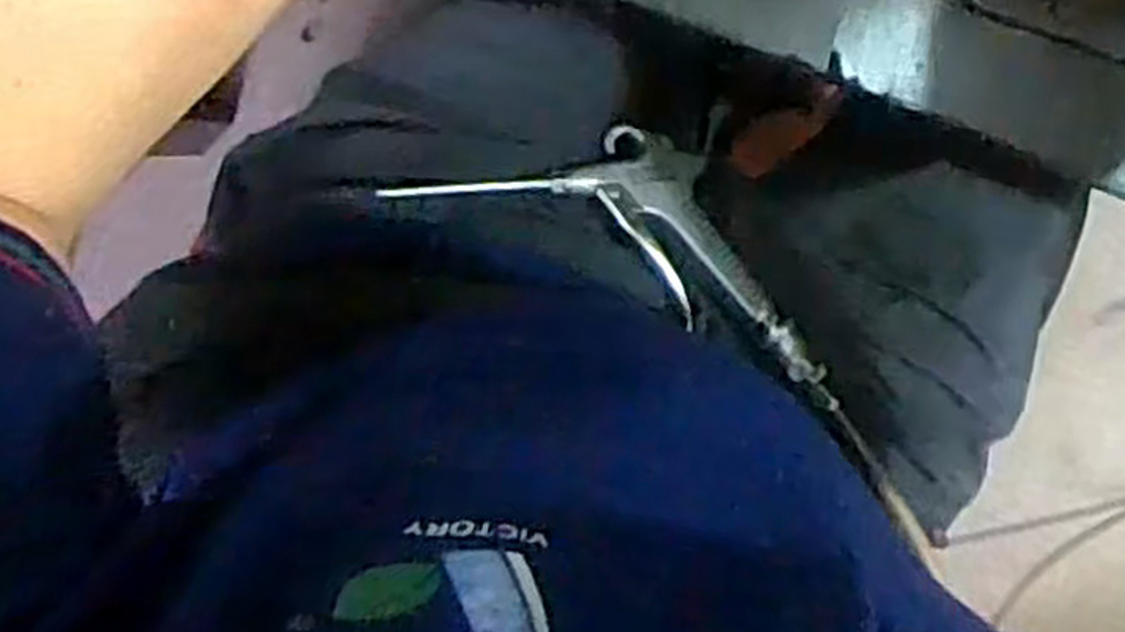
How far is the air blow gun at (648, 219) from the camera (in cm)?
59.3
